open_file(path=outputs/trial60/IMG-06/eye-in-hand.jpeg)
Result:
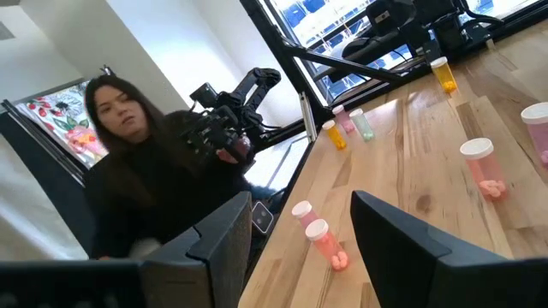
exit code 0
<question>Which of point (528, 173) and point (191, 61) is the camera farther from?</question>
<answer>Point (191, 61).</answer>
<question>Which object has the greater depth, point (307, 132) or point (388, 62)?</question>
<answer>Point (388, 62).</answer>
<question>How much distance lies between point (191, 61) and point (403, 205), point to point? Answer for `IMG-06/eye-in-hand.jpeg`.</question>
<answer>Around 131.8 inches.</answer>
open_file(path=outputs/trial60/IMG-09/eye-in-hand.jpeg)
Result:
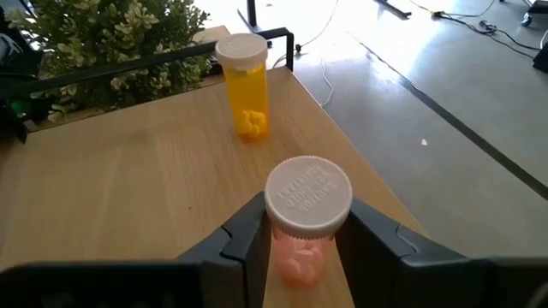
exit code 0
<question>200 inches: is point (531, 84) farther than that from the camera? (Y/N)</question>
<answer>N.</answer>
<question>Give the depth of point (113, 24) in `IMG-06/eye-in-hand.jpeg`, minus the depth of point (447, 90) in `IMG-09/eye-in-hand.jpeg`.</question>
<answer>37.0 inches.</answer>
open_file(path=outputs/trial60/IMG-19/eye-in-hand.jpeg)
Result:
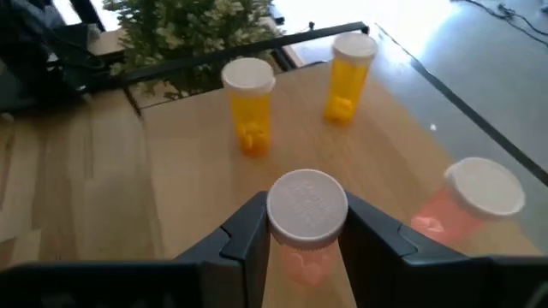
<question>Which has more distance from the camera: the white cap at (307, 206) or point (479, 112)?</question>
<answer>Point (479, 112).</answer>
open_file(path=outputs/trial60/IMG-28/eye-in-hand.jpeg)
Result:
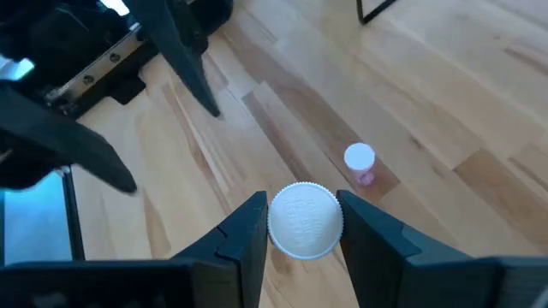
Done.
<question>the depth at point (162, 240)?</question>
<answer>Around 14.2 inches.</answer>
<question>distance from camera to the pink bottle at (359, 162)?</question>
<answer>Around 9.8 inches.</answer>
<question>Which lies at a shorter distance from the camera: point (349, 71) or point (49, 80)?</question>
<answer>Point (49, 80).</answer>
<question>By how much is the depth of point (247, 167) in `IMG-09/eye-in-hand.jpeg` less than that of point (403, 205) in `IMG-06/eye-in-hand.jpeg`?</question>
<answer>7.3 inches.</answer>
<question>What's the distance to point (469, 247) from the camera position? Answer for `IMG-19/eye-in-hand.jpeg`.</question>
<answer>Around 6.1 inches.</answer>
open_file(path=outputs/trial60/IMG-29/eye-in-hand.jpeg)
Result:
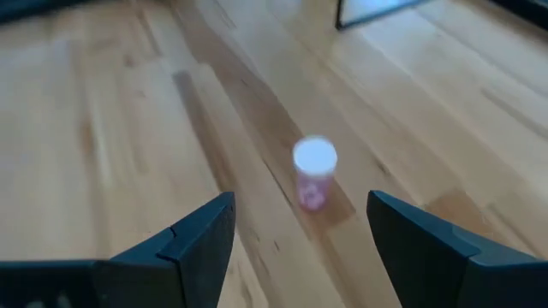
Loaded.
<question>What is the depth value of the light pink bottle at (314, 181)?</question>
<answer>Around 6.7 inches.</answer>
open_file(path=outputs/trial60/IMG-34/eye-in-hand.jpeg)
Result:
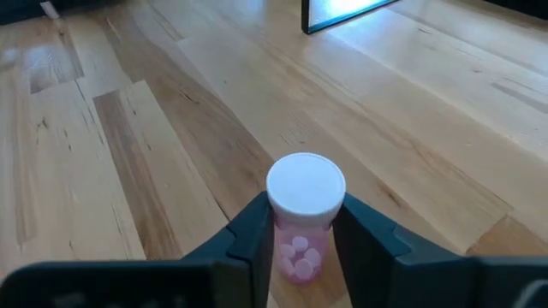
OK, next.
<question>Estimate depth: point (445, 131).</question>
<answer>Around 7.4 inches.</answer>
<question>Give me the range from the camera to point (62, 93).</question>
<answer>Around 9.3 inches.</answer>
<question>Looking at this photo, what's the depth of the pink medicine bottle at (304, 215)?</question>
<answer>Around 3.3 inches.</answer>
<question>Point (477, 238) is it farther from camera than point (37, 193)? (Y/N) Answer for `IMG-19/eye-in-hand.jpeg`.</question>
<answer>N.</answer>
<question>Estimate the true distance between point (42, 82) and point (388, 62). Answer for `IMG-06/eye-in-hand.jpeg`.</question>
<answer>Around 112.4 inches.</answer>
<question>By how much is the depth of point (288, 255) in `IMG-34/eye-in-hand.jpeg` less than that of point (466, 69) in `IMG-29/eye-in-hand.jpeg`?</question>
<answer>7.2 inches.</answer>
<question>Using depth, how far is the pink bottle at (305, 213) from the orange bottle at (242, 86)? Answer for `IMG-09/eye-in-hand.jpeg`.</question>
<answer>Around 3.8 inches.</answer>
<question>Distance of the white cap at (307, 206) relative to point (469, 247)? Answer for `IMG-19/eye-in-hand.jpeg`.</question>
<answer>Around 4.9 inches.</answer>
